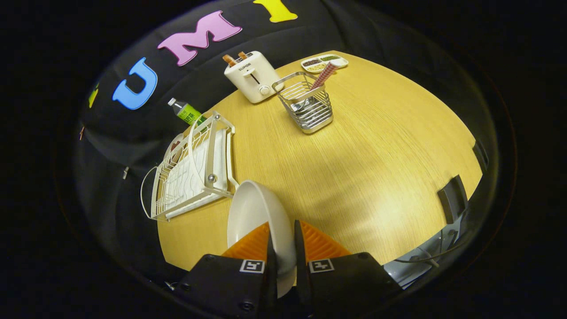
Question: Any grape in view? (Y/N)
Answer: N.

Question: Does the photo show a white dish rack? (Y/N)
Answer: Y.

Question: Tell me how far it is between the point at column 248, row 152 and the toaster located at column 252, row 76. Give it in m. Round it.
Answer: In the real scene, the point at column 248, row 152 and the toaster located at column 252, row 76 are separated by 0.23 m, point to point.

Question: Which is further off, the point at column 313, row 85 or the point at column 273, row 115?
Answer: Ranking the point at column 313, row 85 and the point at column 273, row 115 by depth, the farther comes out as the point at column 273, row 115.

Question: Distance of the point at column 276, row 113 from the lens? Give it in m. Round it.
Answer: The z-distance from the camera to the point at column 276, row 113 is 0.34 m.

Question: Guess how far the wooden table located at column 376, row 169 is from the lens. Give it in m. Round it.
Answer: In this image, the depth of the wooden table located at column 376, row 169 is roughly 0.19 m.

